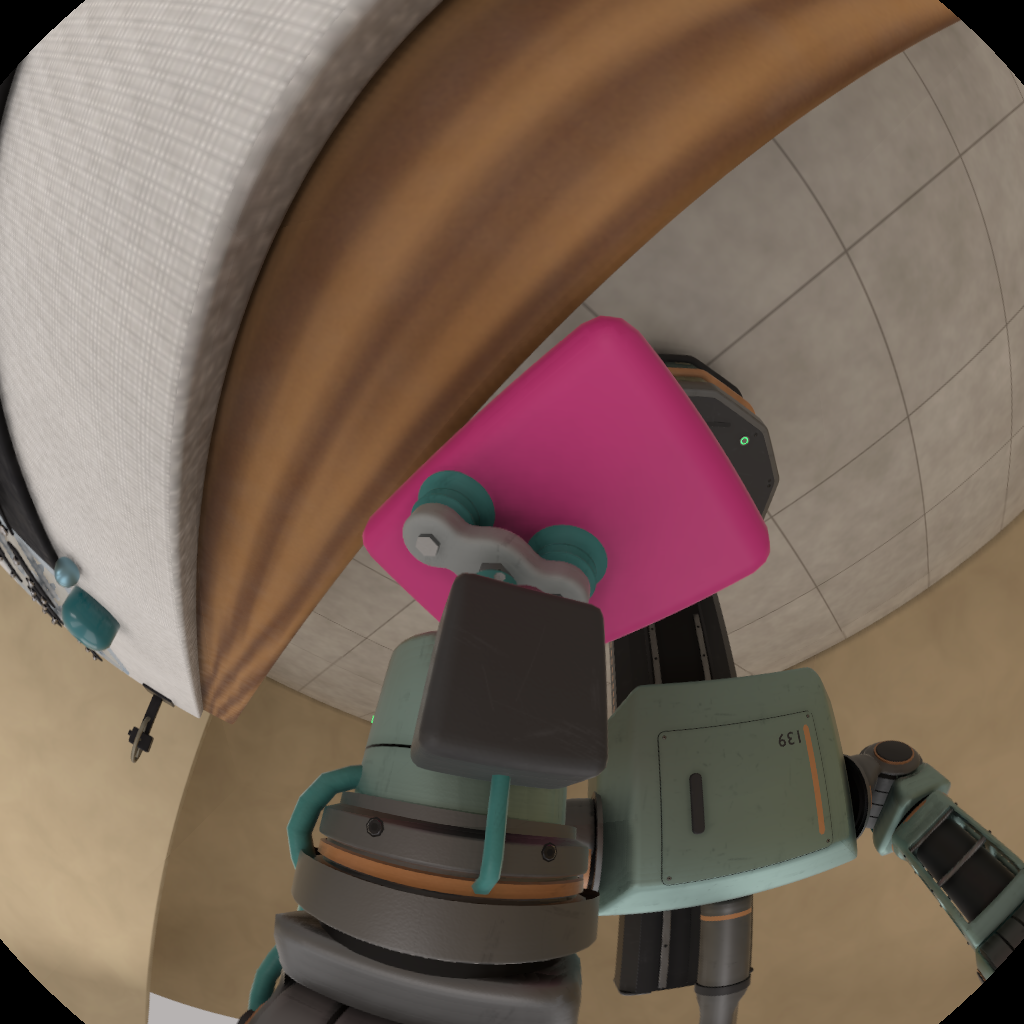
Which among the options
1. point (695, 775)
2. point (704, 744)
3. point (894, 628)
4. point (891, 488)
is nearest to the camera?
point (695, 775)

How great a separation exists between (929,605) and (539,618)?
2.617 meters

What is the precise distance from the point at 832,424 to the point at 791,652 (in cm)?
150.8

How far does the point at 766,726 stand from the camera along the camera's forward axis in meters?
0.346

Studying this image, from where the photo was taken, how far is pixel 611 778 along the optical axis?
0.356 meters

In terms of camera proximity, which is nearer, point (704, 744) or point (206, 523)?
point (206, 523)

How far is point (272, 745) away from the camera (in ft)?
8.059

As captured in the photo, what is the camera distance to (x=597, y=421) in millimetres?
126

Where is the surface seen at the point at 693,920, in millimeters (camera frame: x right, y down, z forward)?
(248, 559, 302)

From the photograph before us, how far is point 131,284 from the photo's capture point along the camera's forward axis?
4.07 inches

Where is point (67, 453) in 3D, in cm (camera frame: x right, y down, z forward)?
(-36.3, -4.8, 17.9)

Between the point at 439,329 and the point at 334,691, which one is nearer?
the point at 439,329

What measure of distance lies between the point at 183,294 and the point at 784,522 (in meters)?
1.479

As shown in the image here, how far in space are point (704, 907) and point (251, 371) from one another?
25.35 inches

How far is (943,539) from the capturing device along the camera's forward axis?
109.7 cm

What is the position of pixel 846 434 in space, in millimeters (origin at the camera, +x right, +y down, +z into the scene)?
(988, -229, 883)

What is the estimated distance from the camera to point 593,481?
0.137m

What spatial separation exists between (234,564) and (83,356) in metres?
0.253

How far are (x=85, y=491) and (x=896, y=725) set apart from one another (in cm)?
274.4

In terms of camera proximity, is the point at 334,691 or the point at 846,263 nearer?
the point at 846,263

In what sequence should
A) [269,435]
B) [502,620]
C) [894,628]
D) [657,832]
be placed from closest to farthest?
[502,620], [269,435], [657,832], [894,628]

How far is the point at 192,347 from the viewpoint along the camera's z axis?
133 mm

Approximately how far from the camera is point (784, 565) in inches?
50.53
